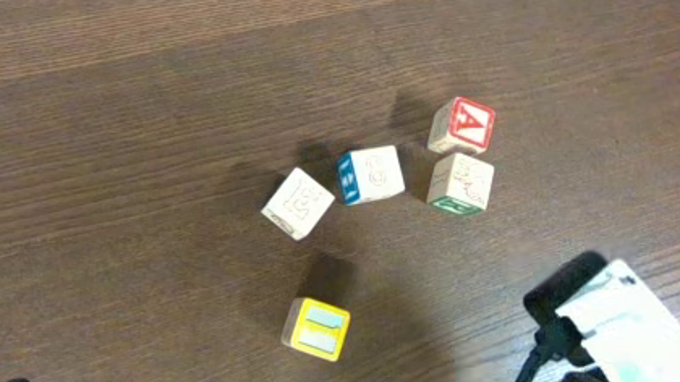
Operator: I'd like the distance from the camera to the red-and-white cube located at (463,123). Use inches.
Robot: Close to 13.8 in.
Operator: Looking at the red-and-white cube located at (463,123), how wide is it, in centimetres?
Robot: Around 3.9 cm across.
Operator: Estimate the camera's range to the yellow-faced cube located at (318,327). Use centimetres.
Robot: Depth: 30.6 cm.
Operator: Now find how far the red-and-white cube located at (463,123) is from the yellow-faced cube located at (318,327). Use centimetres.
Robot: That's roughly 16.6 cm.
